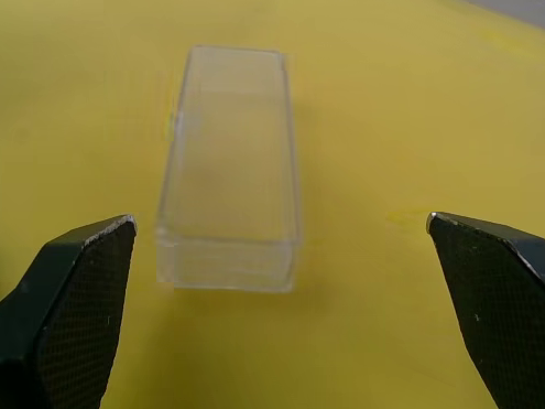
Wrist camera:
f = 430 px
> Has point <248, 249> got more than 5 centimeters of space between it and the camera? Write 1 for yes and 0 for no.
1
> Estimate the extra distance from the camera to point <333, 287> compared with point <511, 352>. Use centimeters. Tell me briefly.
Just about 4.5 centimeters.
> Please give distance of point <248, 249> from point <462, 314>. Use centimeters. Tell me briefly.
I'd say 5.3 centimeters.
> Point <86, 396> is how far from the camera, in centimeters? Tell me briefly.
It's roughly 6.9 centimeters from the lens.
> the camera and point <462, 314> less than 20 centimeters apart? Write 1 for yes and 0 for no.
1
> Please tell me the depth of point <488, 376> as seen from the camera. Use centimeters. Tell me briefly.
I'd estimate 8.2 centimeters.
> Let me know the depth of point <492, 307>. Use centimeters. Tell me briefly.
8.0 centimeters.
